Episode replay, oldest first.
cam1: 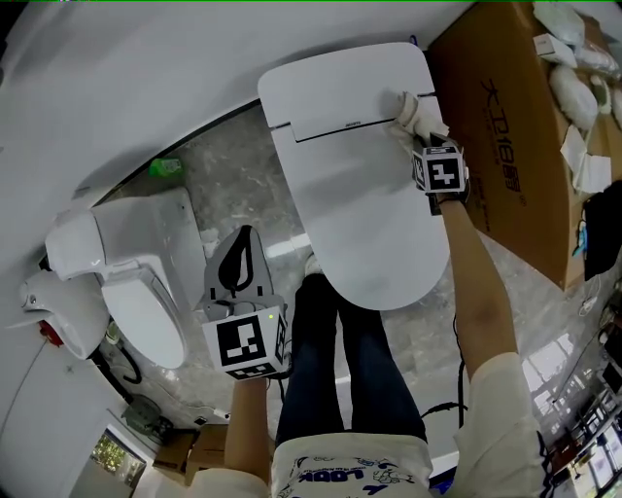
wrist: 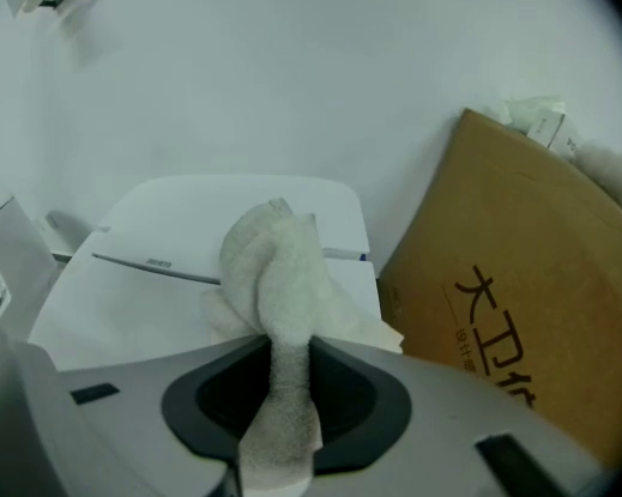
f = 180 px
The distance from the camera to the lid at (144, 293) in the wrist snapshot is 12.6 centimetres.
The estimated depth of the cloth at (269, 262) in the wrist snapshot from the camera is 11.3 centimetres.
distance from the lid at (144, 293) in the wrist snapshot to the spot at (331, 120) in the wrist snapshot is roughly 38.2 centimetres
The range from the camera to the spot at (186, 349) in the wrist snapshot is 10.7 centimetres.
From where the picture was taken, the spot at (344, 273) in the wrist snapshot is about 16.6 centimetres away.
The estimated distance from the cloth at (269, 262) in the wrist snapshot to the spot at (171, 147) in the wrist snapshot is 40.7 centimetres.
